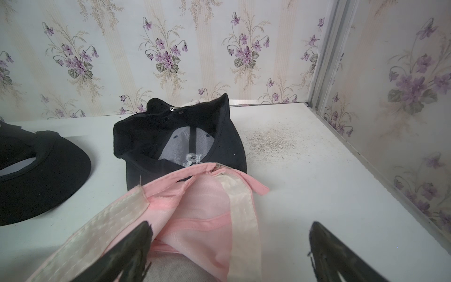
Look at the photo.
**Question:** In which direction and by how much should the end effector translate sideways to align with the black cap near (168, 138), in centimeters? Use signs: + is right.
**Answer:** -12.0

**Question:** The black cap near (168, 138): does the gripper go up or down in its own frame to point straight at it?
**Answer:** down

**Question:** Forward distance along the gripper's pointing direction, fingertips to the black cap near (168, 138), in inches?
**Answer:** 8.7

